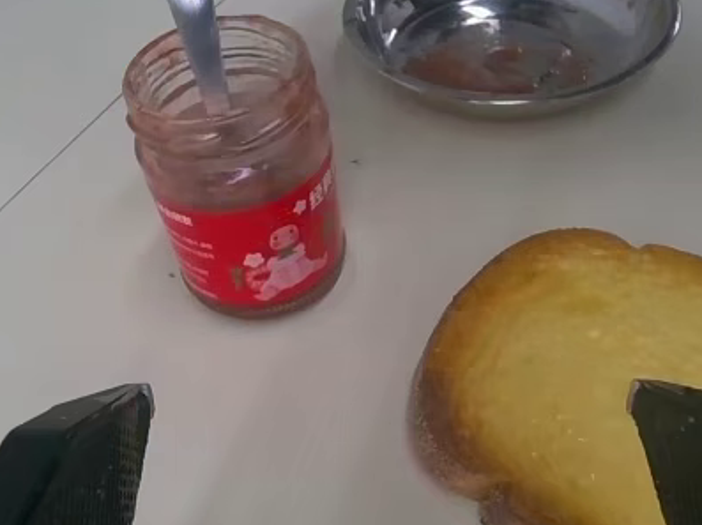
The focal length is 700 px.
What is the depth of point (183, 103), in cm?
18.7
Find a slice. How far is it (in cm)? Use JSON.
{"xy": [524, 428], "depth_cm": 18.2}
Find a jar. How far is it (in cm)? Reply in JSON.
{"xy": [241, 179], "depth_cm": 18.6}
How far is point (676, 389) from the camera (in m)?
0.095
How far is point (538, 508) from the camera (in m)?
0.169
